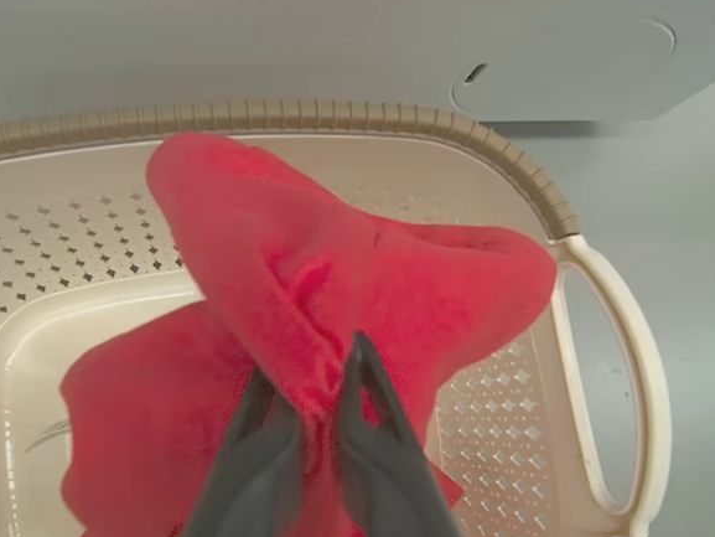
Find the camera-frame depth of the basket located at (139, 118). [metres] 0.19
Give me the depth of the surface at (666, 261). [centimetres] 41
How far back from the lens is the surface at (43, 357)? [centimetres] 28
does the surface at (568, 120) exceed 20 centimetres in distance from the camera yes
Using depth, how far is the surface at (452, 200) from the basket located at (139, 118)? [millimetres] 109
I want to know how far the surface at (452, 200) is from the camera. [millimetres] 216
